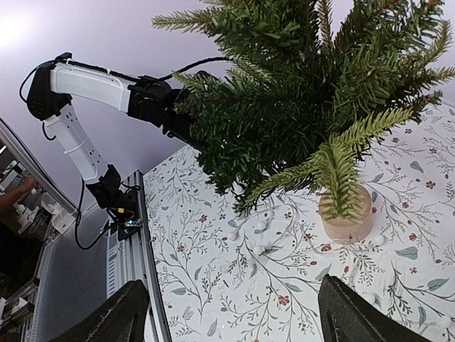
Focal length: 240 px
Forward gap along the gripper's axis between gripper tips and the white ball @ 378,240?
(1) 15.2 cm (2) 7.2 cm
(1)
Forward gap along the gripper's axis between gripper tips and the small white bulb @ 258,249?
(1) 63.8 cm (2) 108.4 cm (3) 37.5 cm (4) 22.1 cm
(4)
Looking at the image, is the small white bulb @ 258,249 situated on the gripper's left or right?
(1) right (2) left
(1)
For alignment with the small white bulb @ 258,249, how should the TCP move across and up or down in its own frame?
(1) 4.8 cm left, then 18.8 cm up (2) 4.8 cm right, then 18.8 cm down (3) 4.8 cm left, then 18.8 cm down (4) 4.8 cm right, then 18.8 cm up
(2)
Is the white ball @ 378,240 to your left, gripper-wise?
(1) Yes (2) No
(2)
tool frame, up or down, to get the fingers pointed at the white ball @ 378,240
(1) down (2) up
(1)
